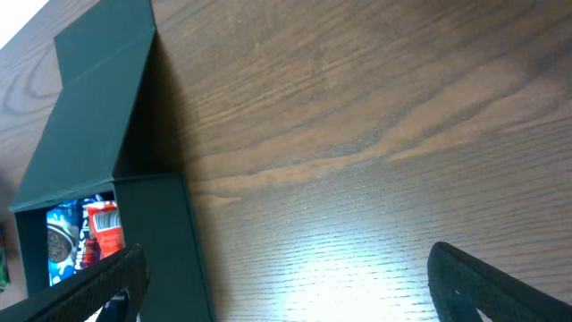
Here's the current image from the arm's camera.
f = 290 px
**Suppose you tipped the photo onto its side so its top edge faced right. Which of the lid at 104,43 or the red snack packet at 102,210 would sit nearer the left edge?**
the red snack packet

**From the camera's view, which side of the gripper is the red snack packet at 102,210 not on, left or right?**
right

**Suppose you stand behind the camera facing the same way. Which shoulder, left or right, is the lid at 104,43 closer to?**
left

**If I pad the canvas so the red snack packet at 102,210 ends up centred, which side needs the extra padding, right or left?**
left

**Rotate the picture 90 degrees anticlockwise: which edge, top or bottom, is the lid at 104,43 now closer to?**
bottom

